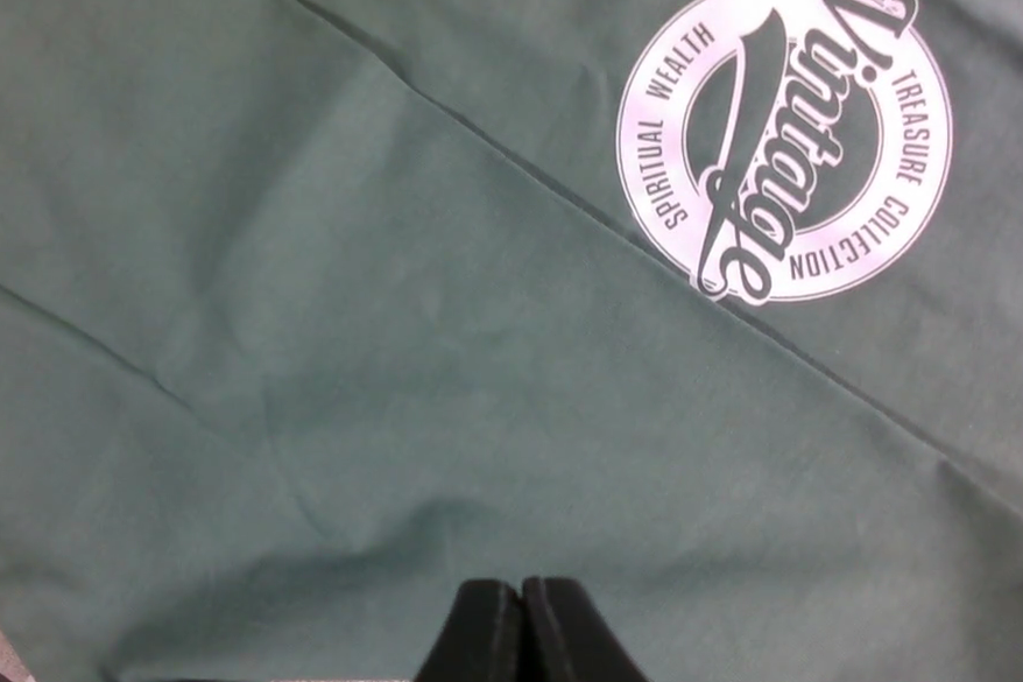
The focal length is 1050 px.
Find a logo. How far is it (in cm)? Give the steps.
Location: (785, 128)
Edges: (619, 171), (949, 106)
Apparent size = √((949 − 619)² + (171 − 106)²) = 336 px
True size ≈ 8.1 cm
Depth = focal length × true size ÷ apparent size = 1050 × 8.1 ÷ 336 = 25.3 cm
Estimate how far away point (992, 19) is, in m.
0.259
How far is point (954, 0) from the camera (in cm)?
26.0
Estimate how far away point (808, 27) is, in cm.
26.2
